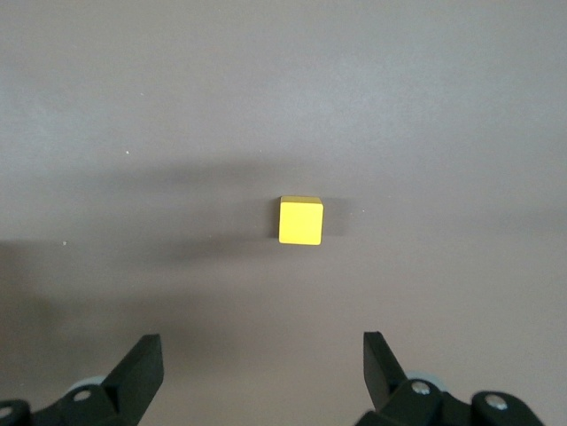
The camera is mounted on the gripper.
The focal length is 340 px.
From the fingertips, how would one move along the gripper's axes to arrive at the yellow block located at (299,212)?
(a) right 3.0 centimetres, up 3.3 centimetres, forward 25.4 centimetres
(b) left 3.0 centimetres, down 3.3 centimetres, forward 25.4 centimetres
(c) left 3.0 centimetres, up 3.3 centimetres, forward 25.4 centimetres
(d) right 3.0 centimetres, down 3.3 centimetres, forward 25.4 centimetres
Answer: (a)
